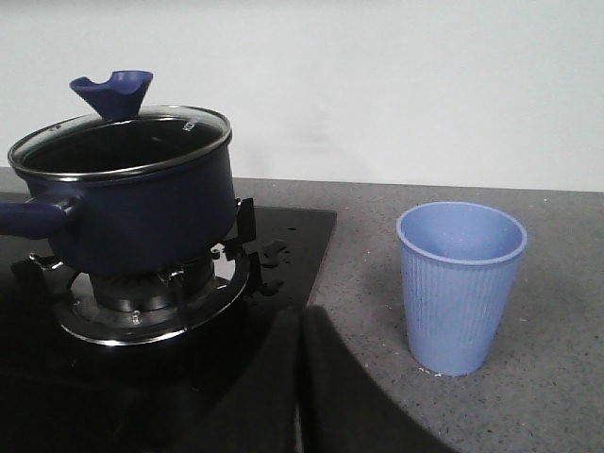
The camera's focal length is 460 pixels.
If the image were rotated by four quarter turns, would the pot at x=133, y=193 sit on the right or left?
Left
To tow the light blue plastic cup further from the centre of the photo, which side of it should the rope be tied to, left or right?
Right
